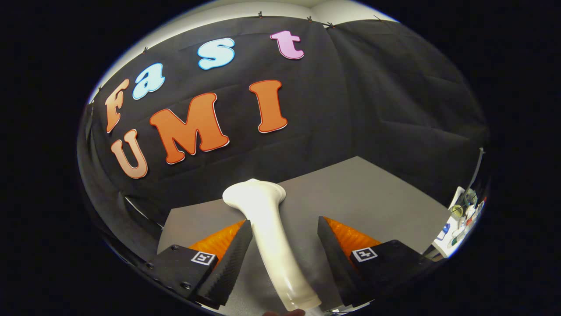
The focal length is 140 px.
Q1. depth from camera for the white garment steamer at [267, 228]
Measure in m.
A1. 0.177 metres

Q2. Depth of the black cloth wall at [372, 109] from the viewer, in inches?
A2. 32.7 inches

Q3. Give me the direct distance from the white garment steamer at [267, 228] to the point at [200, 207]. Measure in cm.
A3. 22.1 centimetres

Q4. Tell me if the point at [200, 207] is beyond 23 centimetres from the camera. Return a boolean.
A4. true

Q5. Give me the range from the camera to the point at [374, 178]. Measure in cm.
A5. 29.5 centimetres

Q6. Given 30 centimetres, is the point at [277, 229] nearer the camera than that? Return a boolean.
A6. true

